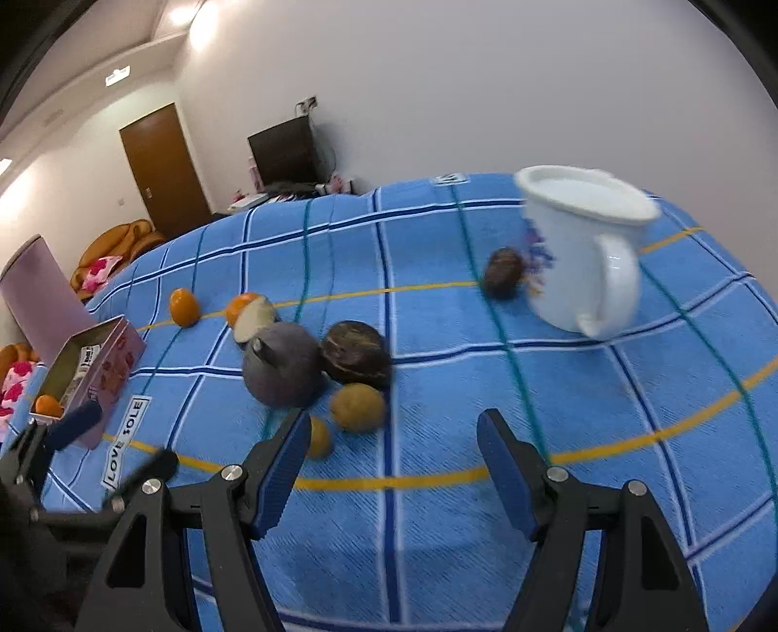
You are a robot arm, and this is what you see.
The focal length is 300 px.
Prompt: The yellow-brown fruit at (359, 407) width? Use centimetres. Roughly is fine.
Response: 3 cm

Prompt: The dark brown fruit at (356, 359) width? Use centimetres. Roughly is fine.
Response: 4 cm

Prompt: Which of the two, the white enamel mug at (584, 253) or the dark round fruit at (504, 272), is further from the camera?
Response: the dark round fruit

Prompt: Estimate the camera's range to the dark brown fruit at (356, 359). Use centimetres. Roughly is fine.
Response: 16 cm

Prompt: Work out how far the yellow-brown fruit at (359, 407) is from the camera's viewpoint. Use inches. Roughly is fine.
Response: 6 in

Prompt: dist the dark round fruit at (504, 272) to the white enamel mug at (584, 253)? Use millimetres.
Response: 69 mm

